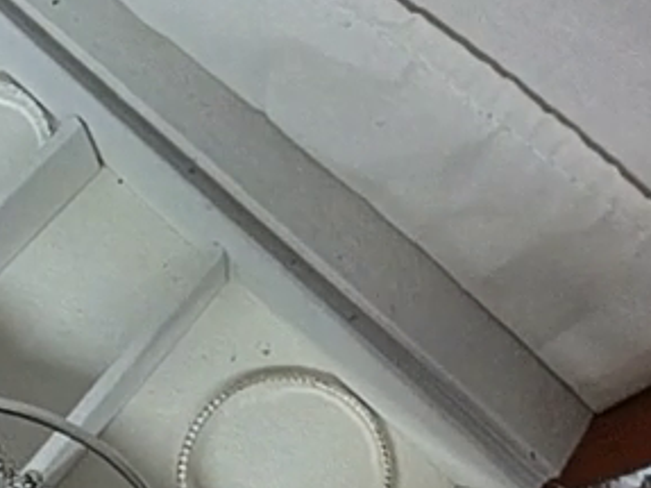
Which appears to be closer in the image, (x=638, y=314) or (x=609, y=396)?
(x=638, y=314)

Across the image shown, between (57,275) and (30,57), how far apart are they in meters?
0.062

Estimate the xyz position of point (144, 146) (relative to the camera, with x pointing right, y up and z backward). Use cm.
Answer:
(-4.0, 2.1, -16.6)

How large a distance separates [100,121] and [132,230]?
0.145 feet

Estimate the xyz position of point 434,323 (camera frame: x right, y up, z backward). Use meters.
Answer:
(0.023, -0.017, -0.163)

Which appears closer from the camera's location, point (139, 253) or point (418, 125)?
point (418, 125)

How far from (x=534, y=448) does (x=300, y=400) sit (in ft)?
0.237

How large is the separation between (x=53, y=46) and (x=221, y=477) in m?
0.118

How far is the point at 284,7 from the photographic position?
0.452 ft

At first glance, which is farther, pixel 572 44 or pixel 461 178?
pixel 461 178

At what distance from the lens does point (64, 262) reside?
0.208 m

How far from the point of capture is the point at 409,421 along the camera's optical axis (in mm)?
187

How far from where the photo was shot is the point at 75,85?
16.9 cm

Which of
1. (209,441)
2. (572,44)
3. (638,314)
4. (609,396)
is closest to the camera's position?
(572,44)

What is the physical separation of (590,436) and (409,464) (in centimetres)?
6.1

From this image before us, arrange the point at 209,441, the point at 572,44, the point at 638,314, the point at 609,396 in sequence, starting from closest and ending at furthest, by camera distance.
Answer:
the point at 572,44, the point at 638,314, the point at 609,396, the point at 209,441

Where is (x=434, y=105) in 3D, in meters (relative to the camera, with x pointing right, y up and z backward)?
(0.019, 0.024, -0.134)

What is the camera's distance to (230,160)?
0.541 ft

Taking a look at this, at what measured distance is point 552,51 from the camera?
0.115 m

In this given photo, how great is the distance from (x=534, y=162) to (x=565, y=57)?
0.020m

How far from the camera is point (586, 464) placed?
15.6 centimetres

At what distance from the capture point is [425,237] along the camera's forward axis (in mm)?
161

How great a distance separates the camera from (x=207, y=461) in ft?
0.660
